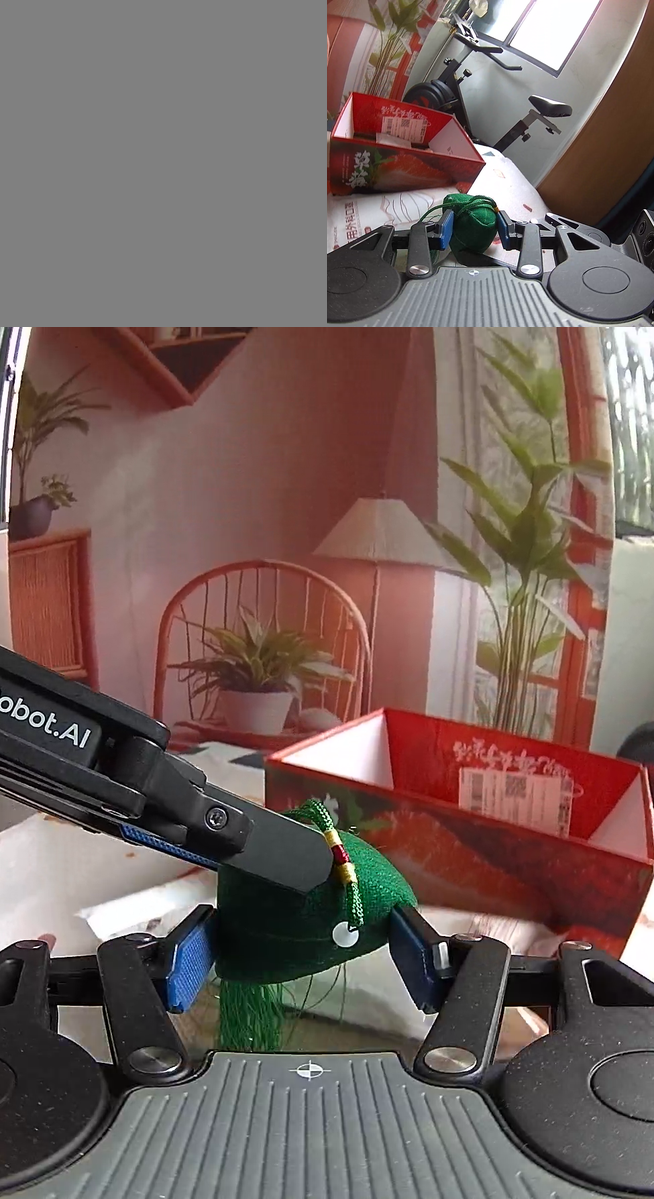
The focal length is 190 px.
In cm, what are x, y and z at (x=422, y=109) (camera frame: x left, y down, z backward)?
(18.1, -14.8, -47.4)

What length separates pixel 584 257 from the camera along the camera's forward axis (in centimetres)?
6.2

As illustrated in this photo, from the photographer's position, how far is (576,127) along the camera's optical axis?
0.915 m

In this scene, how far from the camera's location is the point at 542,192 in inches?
28.40

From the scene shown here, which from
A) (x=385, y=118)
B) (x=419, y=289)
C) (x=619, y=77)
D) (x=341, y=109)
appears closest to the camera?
(x=419, y=289)

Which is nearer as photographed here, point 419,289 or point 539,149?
point 419,289

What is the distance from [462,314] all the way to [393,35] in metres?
0.962

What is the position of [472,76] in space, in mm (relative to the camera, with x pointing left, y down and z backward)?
(128, -675, -1333)

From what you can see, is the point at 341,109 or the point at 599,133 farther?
the point at 341,109

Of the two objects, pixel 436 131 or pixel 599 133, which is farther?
pixel 599 133

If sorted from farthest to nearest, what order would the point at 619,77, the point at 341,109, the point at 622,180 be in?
the point at 341,109 > the point at 622,180 > the point at 619,77

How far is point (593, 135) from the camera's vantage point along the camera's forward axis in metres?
0.598

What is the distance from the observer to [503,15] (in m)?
1.263

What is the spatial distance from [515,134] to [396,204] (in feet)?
2.858

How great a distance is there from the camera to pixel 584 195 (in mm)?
644

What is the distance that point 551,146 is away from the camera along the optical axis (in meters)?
1.230

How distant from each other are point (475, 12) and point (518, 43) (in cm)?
44.5

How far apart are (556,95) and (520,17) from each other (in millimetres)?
773

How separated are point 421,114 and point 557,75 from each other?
3.508 ft

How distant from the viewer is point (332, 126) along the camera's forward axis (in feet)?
1.285

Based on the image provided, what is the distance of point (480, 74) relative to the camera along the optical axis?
1309 mm

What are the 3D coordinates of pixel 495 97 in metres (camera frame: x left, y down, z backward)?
(-0.042, -0.474, -1.301)

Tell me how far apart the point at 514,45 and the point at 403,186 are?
1454 millimetres
